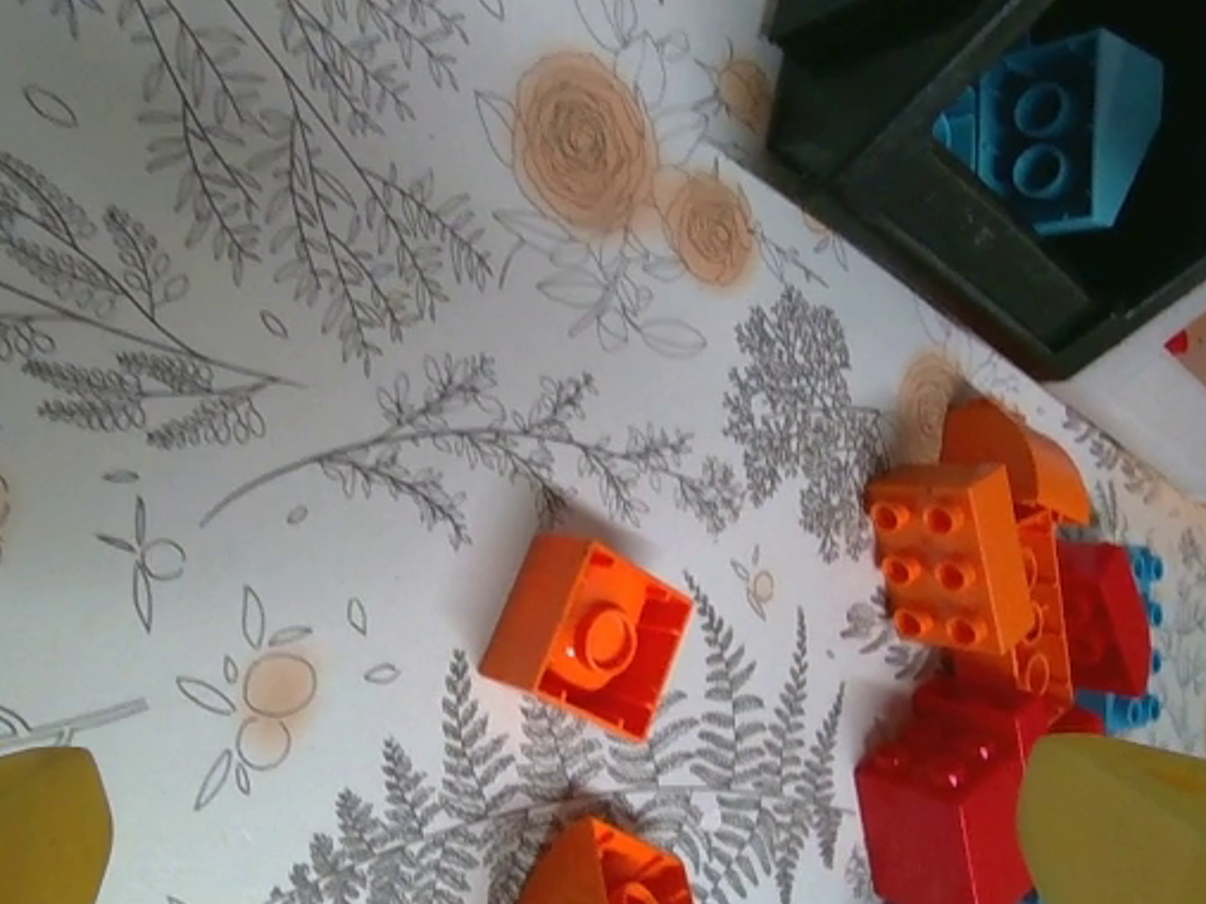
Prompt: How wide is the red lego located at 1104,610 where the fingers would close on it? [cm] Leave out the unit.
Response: 2.4

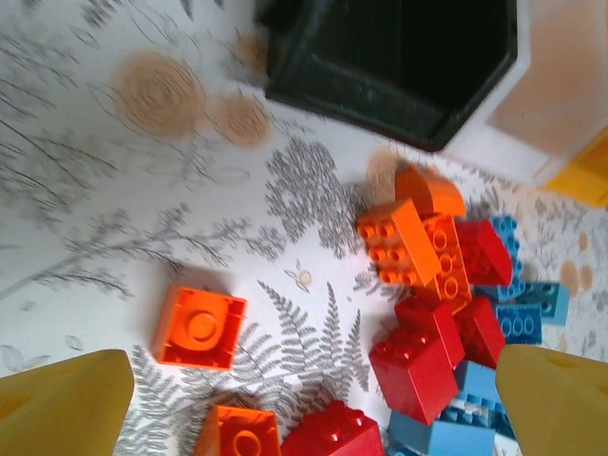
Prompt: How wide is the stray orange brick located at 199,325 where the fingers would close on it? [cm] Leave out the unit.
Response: 3.3

